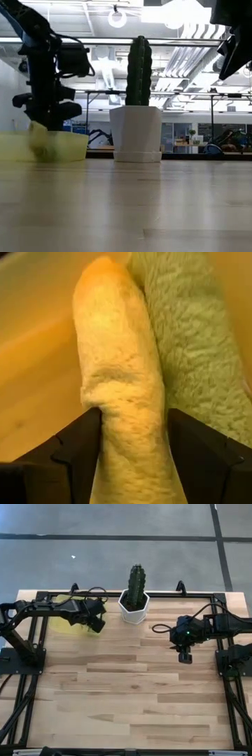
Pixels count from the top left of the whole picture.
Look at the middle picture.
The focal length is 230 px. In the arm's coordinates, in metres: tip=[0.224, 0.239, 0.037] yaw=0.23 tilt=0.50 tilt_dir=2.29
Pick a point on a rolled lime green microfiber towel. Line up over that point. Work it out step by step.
Rolled lime green microfiber towel: at (199, 357)
Where the gripper would land: (138, 419)
Gap right in the picture ≈ 0.028 m
Gap up in the picture ≈ 0.029 m
Picture right, in the arm's axes = (cos(yaw), sin(yaw)) = (cos(0.23), sin(0.23)) = (0.974, 0.228)
Picture up, in the arm's axes = (-sin(yaw), cos(yaw)) = (-0.228, 0.974)
Move = gap right × picture right + gap up × picture up = 0.028 × (0.974, 0.228) + 0.029 × (-0.228, 0.974) = (0.021, 0.035) m
Goal = tip + move = (0.224, 0.239) + (0.021, 0.035) = (0.245, 0.274) m
Length of the move = √(0.021² + 0.035²) = 0.041 m
Lined up before the move (within 0.02 m)? 0.041 ≥ 0.02, so no
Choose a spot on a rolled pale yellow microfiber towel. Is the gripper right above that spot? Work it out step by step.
Rolled pale yellow microfiber towel: at (119, 385)
Where the gripper would land: (138, 419)
Gap right in the picture ≈ -0.007 m
Gap up in the picture ≈ 0.016 m
Picture right, in the arm's axes = (cos(yaw), sin(yaw)) = (cos(0.23), sin(0.23)) = (0.974, 0.228)
Picture up, in the arm's axes = (-sin(yaw), cos(yaw)) = (-0.228, 0.974)
Move = gap right × picture right + gap up × picture up = -0.007 × (0.974, 0.228) + 0.016 × (-0.228, 0.974) = (-0.010, 0.014) m
Goal = tip + move = (0.224, 0.239) + (-0.010, 0.014) = (0.214, 0.253) m
Length of the move = √((-0.010)² + 0.014²) = 0.017 m
Lined up (within 0.02 m)? 0.017 < 0.02, so yes
